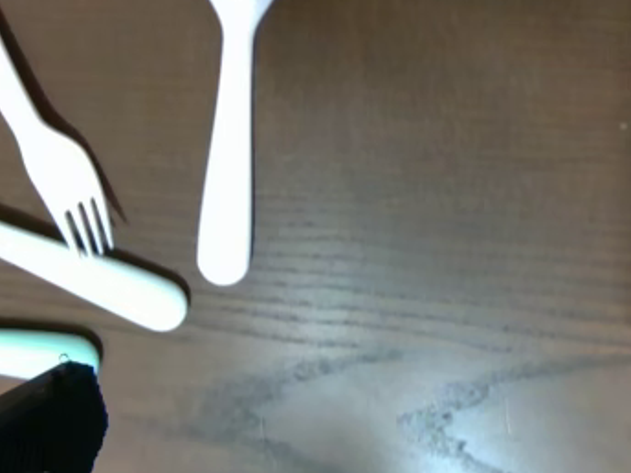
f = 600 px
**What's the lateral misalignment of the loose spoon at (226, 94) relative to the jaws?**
left: 0.06 m

